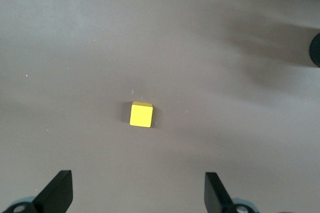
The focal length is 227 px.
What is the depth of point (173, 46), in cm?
55.9
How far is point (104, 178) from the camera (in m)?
0.602
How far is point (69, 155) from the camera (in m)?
0.592
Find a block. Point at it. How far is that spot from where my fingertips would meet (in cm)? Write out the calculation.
Where the fingertips would meet: pixel (140, 177), depth ~ 16.4 cm
Block: pixel (141, 114), depth ~ 54.4 cm
Ahead = object depth - fingertip depth = 54.4 - 16.4 = 38.0 cm
Right of the fingertips ~ -2.4 cm
Down from the fingertips ~ -1.4 cm
Straight-line distance = sqrt(ahead**2 + right**2 + down**2) = sqrt(38.0**2 + (-2.4)**2 + (-1.4)**2) = 38.1 cm
